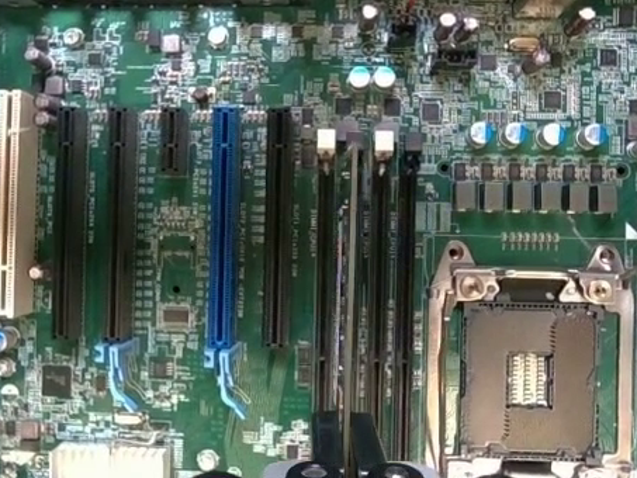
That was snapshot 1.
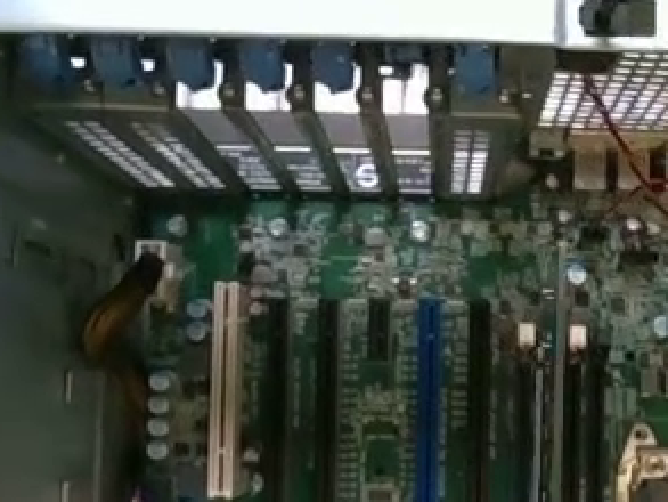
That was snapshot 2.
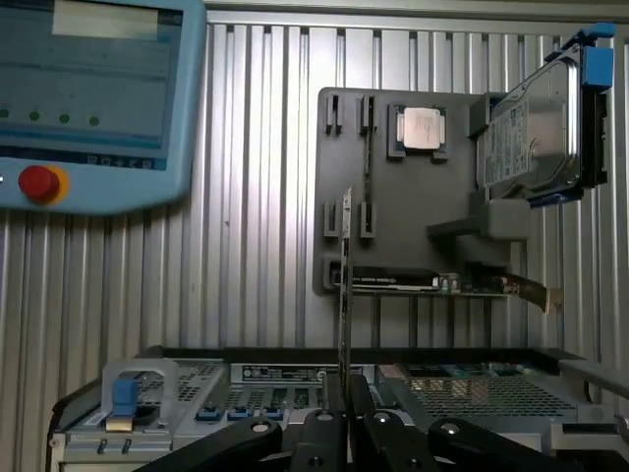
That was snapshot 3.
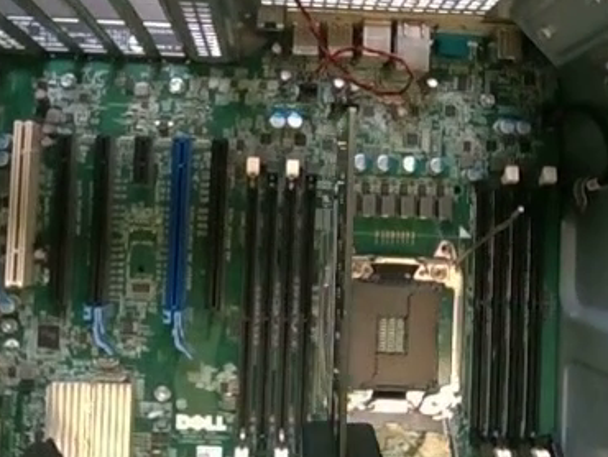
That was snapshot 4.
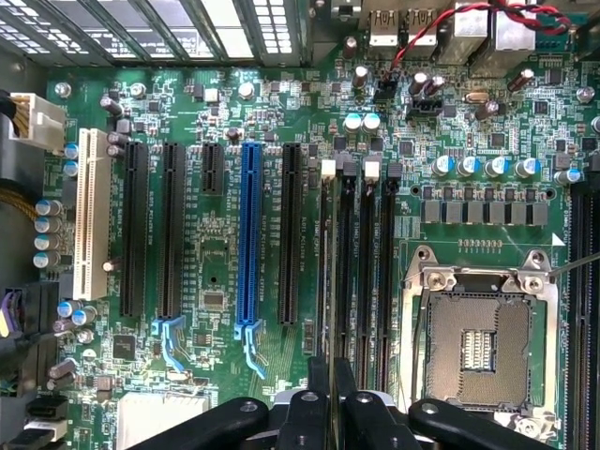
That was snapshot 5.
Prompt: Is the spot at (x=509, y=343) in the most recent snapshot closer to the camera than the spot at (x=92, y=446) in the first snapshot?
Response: yes

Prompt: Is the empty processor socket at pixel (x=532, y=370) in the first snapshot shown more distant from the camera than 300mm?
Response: no

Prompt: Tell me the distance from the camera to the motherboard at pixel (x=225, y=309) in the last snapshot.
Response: 193mm

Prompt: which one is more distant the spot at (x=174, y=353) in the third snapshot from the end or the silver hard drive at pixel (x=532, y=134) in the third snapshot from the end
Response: the spot at (x=174, y=353) in the third snapshot from the end

